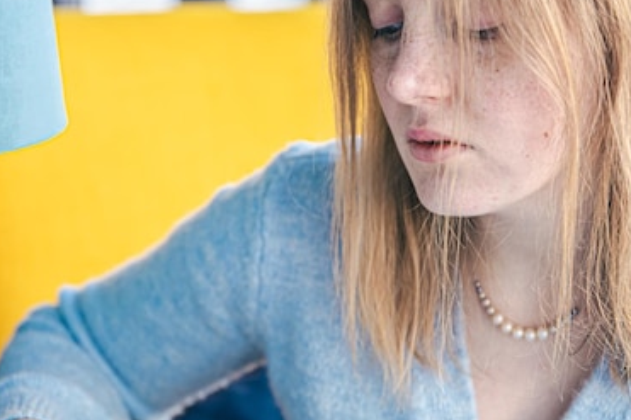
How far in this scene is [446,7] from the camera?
2.87 feet

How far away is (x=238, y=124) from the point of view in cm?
164

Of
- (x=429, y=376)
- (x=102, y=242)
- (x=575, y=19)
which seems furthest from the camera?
(x=102, y=242)

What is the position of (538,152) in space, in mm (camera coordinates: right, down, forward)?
(169, -44, 897)

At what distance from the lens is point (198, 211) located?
1174 millimetres

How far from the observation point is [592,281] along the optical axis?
979 millimetres

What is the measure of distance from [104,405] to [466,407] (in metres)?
0.34

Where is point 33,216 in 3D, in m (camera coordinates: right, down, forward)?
(-0.36, 0.01, 1.51)

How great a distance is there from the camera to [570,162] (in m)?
0.90

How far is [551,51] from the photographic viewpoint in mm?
856

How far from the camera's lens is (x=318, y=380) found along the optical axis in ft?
3.57

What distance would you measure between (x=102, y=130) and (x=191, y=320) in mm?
482

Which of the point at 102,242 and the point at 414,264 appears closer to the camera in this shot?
the point at 414,264

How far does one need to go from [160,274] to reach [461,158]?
0.37 m

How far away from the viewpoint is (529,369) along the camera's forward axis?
1036 millimetres

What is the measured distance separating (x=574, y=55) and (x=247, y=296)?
0.41 metres

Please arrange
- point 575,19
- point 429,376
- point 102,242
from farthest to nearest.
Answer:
1. point 102,242
2. point 429,376
3. point 575,19

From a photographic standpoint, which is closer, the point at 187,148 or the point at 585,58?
the point at 585,58

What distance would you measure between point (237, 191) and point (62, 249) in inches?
17.9

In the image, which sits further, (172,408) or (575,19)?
(172,408)

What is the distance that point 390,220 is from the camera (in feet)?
3.47

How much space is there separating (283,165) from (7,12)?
409mm

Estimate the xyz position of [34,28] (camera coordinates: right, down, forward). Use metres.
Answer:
(-0.20, -0.13, 0.82)
